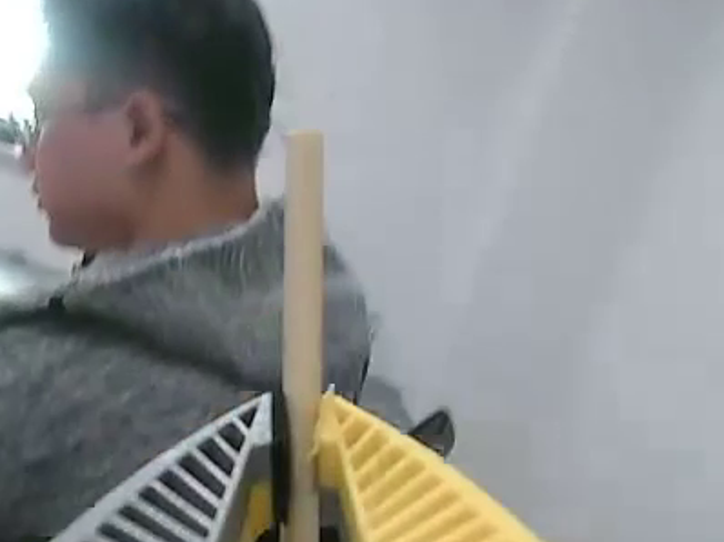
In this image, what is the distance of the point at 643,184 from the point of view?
146.1 centimetres

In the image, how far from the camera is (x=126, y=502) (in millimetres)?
99

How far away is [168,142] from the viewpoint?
567 mm

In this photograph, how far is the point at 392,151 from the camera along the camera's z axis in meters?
1.750

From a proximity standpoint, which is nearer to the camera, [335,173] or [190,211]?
[190,211]

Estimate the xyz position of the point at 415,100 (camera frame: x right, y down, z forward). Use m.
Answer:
(0.113, -0.358, 1.741)

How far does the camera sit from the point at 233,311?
0.505 meters

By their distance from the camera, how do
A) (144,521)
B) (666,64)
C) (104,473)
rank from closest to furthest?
(144,521), (104,473), (666,64)

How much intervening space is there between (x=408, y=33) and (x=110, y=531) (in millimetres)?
1720

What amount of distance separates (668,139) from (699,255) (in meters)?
0.266

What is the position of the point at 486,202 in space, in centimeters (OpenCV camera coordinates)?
(26.5, -14.5, 176.5)

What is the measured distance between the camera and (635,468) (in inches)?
48.82

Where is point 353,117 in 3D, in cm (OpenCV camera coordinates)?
(-1.7, -32.5, 174.0)

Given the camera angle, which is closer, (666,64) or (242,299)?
(242,299)

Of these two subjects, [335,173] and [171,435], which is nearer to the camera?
[171,435]

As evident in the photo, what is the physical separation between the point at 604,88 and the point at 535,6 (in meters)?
0.233

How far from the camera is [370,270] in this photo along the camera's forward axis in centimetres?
177.4

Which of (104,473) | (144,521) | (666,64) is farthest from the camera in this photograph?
(666,64)

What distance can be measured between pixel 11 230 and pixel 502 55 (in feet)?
3.793

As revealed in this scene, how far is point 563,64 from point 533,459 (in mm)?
832

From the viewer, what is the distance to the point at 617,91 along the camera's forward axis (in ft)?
5.301

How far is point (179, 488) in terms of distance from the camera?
103mm

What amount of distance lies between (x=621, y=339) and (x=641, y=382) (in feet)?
0.339
